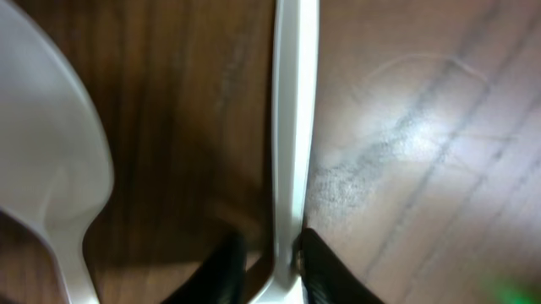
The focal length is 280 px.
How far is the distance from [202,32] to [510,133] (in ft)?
0.335

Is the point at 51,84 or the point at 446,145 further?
the point at 446,145

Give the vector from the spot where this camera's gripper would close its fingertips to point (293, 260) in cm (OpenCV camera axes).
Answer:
(0.9, 0.4, 0.2)

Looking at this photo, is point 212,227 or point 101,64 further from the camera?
point 212,227

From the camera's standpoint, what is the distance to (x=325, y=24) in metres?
0.074

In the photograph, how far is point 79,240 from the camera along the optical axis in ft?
0.286

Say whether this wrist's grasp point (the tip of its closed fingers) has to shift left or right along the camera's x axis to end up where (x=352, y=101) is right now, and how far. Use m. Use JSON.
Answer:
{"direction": "right", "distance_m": 0.026}

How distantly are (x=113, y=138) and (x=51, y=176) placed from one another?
19mm

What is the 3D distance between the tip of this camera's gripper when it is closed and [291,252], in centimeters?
0.8

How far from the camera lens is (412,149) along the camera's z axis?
3.50 inches

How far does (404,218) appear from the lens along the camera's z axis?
0.098 m

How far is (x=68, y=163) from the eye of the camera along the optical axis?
76 mm

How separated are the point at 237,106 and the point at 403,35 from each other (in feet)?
0.167

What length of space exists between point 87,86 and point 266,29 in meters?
0.051

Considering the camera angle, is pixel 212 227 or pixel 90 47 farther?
pixel 212 227

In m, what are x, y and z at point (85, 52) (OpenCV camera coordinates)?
(-0.048, -0.026, 0.071)

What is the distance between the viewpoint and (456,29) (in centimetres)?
7.7

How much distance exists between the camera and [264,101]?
0.261 feet

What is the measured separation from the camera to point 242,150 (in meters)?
0.084

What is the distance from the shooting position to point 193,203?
89 mm

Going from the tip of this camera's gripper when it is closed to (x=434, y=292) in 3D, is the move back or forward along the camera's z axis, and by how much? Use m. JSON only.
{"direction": "forward", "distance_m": 0.018}

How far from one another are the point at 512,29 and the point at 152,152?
110 mm

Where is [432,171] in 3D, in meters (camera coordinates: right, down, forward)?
(0.056, 0.007, 0.092)

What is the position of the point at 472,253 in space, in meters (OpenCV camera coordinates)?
(0.081, 0.041, 0.107)

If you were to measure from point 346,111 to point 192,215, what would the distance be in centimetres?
5.9
